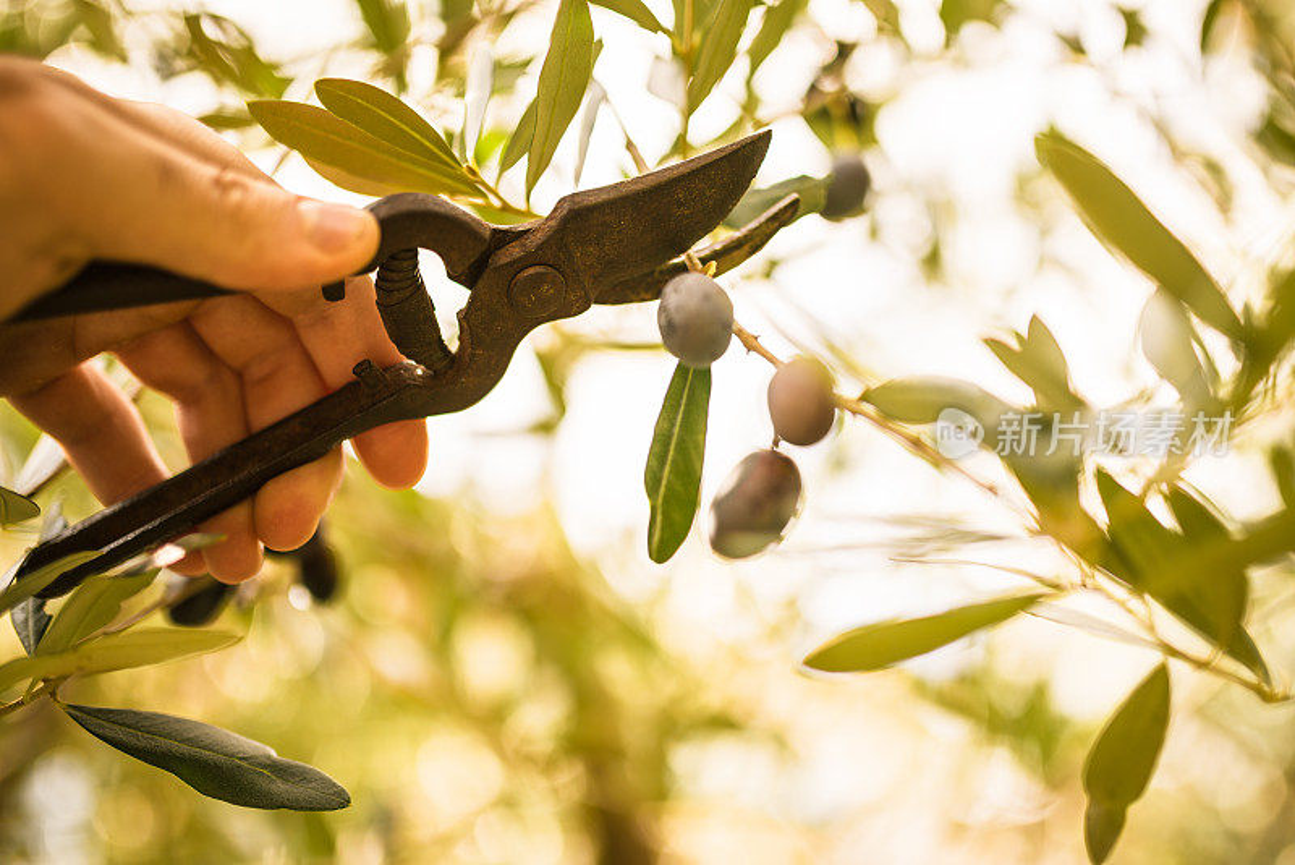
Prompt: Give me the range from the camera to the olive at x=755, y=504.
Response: 21.3 cm

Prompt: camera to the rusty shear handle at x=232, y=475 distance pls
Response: 21.4 cm

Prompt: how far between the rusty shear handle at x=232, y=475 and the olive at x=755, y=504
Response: 9.7 cm

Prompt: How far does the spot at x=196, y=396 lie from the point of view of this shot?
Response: 26.9 cm

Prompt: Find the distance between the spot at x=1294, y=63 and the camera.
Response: 26.6 cm

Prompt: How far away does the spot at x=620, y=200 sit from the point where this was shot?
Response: 19.1 cm

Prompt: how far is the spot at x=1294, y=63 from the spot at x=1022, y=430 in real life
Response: 13.9 cm

